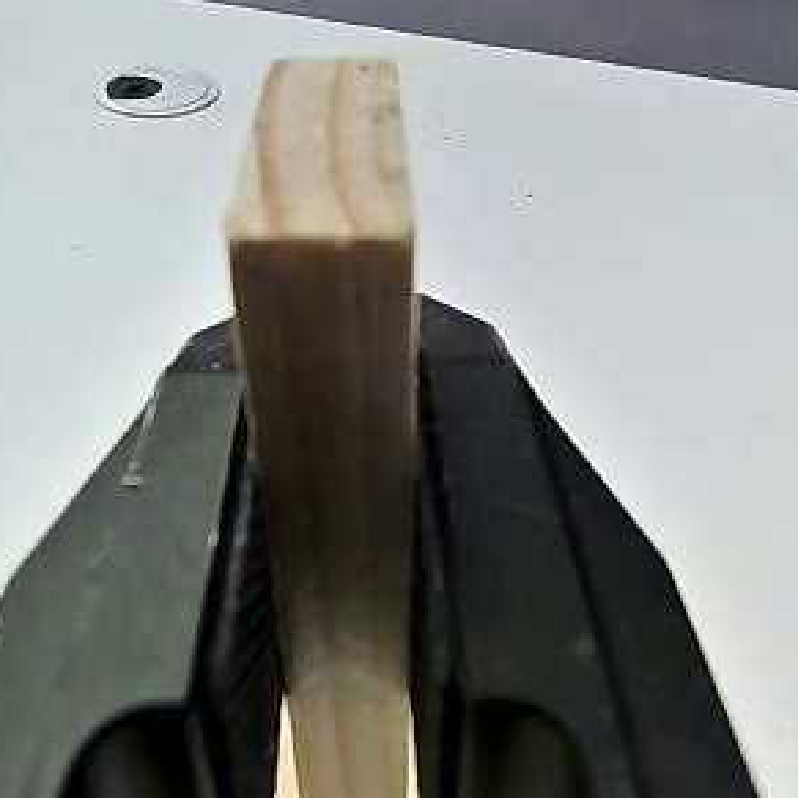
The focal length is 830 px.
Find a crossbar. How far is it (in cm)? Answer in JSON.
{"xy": [324, 242], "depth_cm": 5.7}
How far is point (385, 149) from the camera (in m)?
0.066
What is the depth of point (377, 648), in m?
0.073
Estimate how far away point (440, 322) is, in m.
0.081
